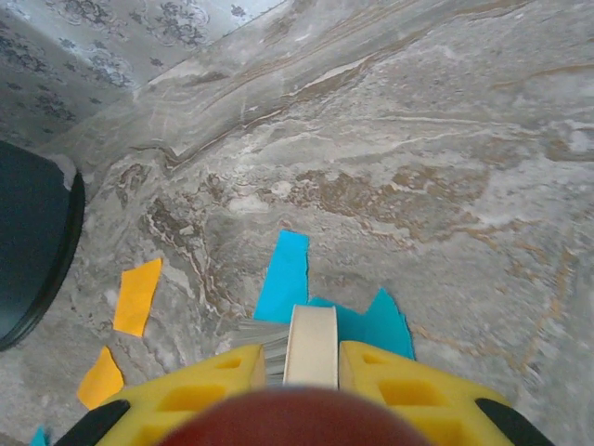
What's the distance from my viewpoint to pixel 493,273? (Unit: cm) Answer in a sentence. Pixel 493,273 sits 16.8cm from the camera.
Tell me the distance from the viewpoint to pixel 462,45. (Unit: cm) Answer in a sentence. The depth at pixel 462,45 is 21.5cm.
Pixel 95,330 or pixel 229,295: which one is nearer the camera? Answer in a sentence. Between pixel 95,330 and pixel 229,295, the one that comes first in depth is pixel 229,295.
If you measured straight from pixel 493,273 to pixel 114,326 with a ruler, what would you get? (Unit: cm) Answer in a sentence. The straight-line distance between pixel 493,273 and pixel 114,326 is 28.9cm.
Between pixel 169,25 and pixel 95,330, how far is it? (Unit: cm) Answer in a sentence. A string stretched from pixel 95,330 to pixel 169,25 would measure 29.5cm.
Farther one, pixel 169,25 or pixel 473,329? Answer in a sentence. Of pixel 169,25 and pixel 473,329, the one sitting further away is pixel 169,25.
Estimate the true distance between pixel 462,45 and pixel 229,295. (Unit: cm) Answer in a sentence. The distance from pixel 462,45 to pixel 229,295 is 21.6cm.
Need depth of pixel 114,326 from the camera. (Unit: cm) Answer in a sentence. The distance between the lens and pixel 114,326 is 30.5cm.
